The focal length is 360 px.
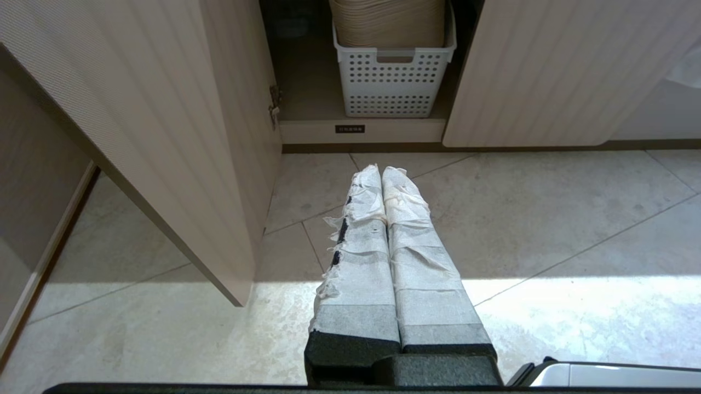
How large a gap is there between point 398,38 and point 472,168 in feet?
1.229

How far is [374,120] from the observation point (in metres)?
0.847

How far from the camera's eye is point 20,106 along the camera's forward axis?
702 mm

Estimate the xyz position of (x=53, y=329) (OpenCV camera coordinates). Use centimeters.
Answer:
(-58.9, 25.6, 69.9)

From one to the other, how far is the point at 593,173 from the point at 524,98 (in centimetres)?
32.2

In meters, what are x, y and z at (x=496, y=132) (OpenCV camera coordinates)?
(0.351, -0.163, 0.851)

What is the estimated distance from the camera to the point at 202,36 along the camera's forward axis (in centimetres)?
44.8

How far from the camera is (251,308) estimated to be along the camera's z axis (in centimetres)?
72.8

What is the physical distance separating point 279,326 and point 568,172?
0.796m

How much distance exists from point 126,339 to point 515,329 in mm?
763

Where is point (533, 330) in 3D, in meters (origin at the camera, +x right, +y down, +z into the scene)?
(0.359, 0.256, 0.695)

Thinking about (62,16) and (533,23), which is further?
(533,23)

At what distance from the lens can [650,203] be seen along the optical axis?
2.784 ft

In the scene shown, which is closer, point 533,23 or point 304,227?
point 533,23

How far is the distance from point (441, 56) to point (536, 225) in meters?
0.440

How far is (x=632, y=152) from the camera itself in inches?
36.83

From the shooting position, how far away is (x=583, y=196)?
0.864 metres

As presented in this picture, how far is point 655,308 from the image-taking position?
2.332 feet

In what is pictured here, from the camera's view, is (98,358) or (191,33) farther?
(98,358)

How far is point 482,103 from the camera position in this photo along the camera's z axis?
770 mm

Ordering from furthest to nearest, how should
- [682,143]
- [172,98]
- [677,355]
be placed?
[682,143]
[677,355]
[172,98]

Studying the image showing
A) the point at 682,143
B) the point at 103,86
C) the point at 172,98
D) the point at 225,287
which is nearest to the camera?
the point at 103,86

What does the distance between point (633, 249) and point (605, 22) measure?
488mm
